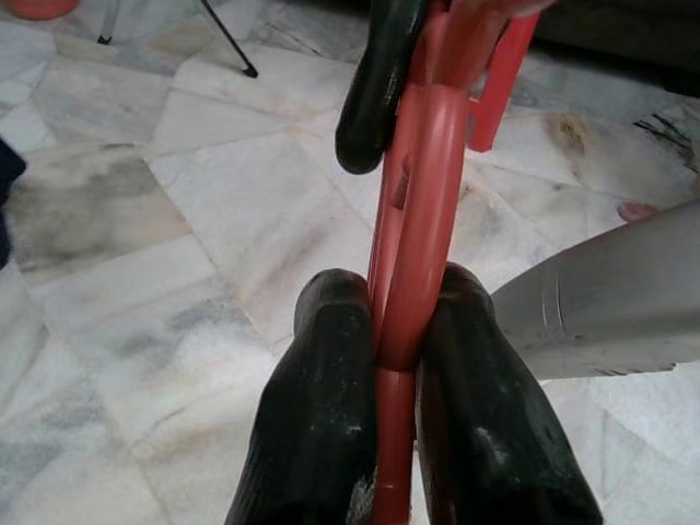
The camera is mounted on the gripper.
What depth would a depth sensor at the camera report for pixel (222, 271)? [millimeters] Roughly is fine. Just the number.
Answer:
868
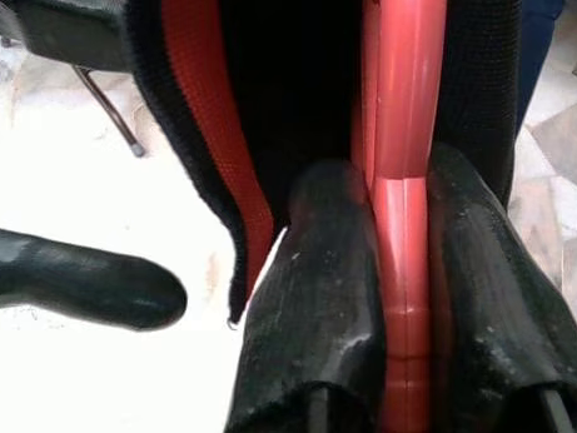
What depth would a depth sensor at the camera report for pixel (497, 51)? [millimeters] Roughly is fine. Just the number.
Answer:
87
